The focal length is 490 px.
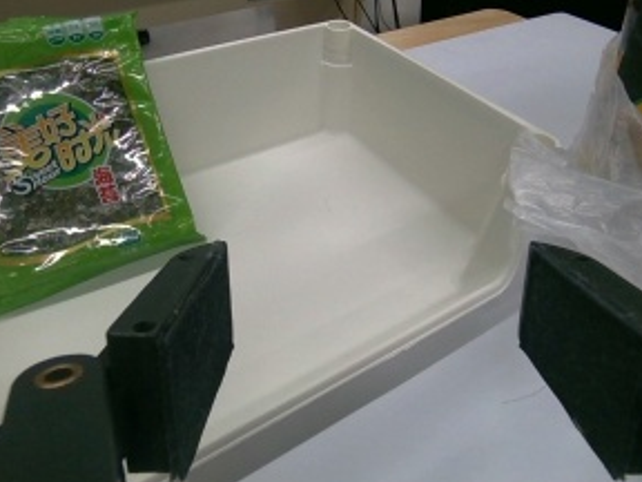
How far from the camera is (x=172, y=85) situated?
297 millimetres

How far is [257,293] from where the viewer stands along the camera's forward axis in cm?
26.0

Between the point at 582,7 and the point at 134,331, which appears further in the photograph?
the point at 582,7

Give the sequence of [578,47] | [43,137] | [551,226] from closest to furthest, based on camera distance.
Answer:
[551,226], [43,137], [578,47]

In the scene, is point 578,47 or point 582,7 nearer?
point 578,47

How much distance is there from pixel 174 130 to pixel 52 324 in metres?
0.139

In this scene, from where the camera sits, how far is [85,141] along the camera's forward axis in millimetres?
254

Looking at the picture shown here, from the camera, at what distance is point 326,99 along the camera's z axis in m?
0.357

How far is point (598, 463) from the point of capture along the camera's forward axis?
0.639 ft

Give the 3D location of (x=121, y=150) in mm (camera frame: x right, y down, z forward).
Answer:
(-107, -48, 260)

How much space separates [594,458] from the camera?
7.73 inches

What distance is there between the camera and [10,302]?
0.241 meters

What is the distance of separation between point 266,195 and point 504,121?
0.499 ft

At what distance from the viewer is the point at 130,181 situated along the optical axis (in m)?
0.260

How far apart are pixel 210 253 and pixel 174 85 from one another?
0.785ft

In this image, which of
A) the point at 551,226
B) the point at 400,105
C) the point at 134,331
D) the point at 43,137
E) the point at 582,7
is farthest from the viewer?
the point at 582,7

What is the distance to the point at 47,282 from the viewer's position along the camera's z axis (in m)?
0.246

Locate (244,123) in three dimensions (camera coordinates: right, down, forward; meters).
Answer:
(-0.053, -0.081, 0.337)

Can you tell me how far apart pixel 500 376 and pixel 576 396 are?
0.498 feet

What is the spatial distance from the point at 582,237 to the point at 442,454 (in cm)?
10.3

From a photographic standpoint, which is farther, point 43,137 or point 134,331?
point 43,137

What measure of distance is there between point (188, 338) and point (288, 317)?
175mm

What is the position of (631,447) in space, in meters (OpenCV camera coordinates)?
(0.046, 0.031, 0.071)
